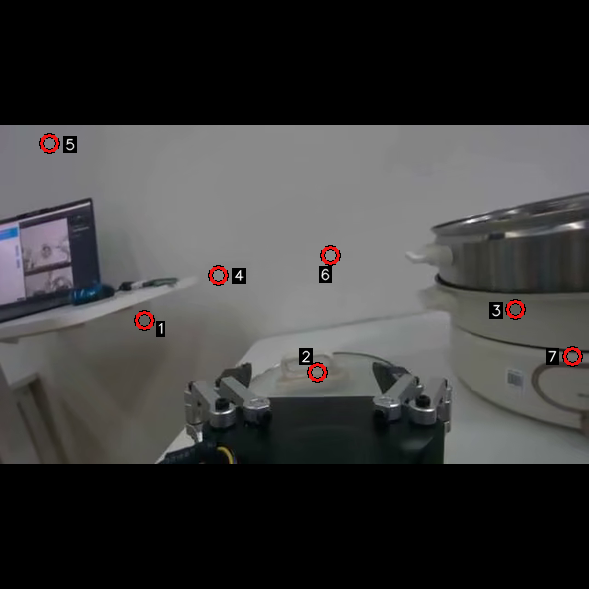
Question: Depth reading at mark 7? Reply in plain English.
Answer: Around 11.1 in.

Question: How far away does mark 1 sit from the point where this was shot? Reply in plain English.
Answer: About 35.3 in.

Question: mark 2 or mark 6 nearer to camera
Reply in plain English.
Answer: Going with mark 2.

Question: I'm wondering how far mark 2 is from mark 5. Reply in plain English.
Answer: Straight line: 37.8 in.

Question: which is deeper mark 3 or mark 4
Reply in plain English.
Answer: Mark 4 is further away.

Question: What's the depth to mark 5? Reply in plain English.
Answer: 32.4 in from the camera.

